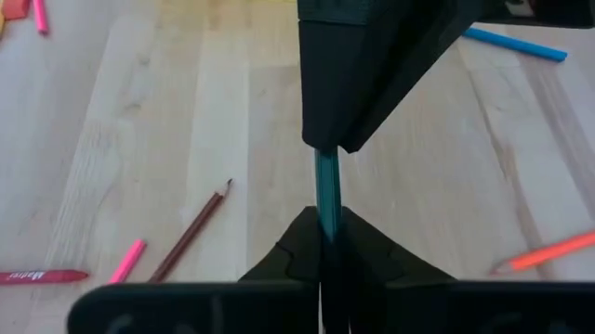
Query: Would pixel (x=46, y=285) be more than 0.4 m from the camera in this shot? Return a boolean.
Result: false
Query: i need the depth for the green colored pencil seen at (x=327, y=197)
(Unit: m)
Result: about 0.089 m
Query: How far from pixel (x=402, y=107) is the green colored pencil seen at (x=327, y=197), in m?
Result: about 0.182 m
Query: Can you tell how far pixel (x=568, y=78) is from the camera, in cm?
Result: about 24.9 cm
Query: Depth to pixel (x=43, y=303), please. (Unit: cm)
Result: about 19.4 cm
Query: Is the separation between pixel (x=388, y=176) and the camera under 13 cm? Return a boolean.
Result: false
